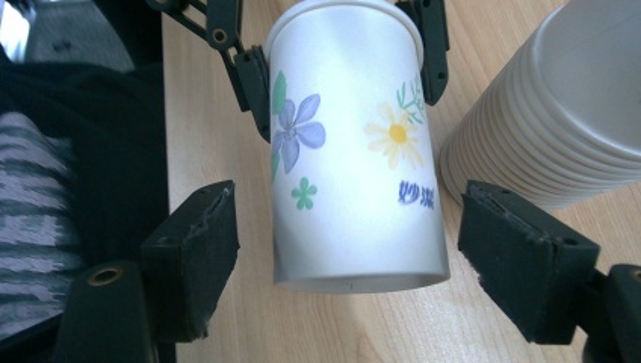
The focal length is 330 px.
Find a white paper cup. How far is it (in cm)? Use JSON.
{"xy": [359, 238], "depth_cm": 8.4}
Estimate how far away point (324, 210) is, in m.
0.087
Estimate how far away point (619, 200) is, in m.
0.203
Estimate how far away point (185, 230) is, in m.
0.067
